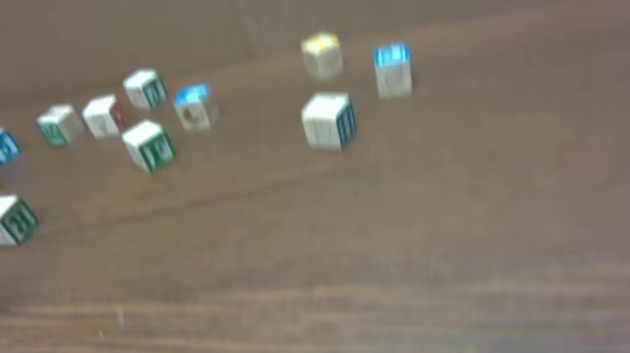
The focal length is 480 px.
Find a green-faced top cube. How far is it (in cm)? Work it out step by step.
Position in the image: (144, 87)
Edge pixels: (136, 71), (154, 107)
Apparent size = √((154 - 136)² + (107 - 71)²) = 40 px
Physical size ≈ 4.2 cm
Distance = focal length · physical size / apparent size = 480 · 4.2 / 40 = 50.4 cm
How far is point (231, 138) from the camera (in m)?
0.44
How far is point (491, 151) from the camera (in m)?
0.33
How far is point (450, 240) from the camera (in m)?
0.28
